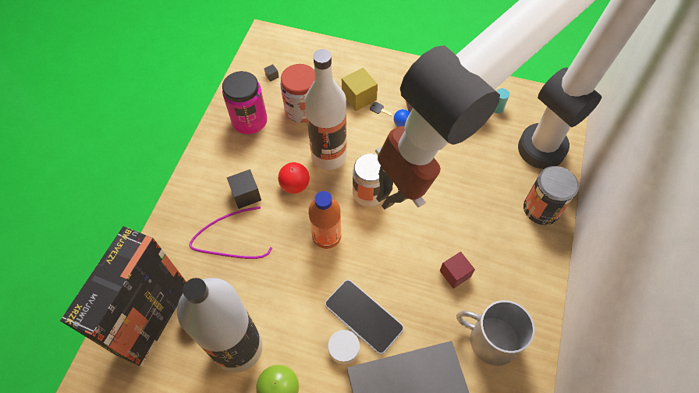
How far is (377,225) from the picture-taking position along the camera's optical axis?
1.106 m

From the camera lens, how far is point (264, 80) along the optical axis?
128.6 cm

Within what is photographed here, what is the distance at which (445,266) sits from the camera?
3.343ft

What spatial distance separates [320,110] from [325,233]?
8.81 inches

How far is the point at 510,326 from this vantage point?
1004 millimetres

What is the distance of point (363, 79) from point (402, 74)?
0.126m

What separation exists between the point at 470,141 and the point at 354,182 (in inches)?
11.76

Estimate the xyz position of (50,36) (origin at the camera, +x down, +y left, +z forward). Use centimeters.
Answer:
(-69.6, 129.9, 242.0)

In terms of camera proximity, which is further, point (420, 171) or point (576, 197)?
point (576, 197)

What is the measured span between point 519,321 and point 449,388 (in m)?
0.167

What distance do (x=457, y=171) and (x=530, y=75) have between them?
1.327 m

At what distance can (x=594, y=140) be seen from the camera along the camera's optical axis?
3.683ft

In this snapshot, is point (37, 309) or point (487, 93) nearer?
point (487, 93)

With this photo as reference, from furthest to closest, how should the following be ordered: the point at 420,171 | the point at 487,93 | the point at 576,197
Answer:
the point at 576,197 > the point at 420,171 > the point at 487,93

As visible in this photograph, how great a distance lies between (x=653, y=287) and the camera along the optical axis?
2.212 feet

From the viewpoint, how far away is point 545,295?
1035 millimetres

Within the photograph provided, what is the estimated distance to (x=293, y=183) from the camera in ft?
3.599

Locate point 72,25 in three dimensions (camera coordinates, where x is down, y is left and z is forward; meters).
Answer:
(-0.753, 1.216, 2.451)

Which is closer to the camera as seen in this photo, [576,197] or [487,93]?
[487,93]

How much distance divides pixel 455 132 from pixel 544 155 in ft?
1.993

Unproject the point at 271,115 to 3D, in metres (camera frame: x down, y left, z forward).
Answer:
(-0.181, 0.172, 1.238)

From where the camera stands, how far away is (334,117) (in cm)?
101.5

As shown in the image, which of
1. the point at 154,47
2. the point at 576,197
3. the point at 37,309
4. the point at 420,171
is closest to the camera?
the point at 420,171
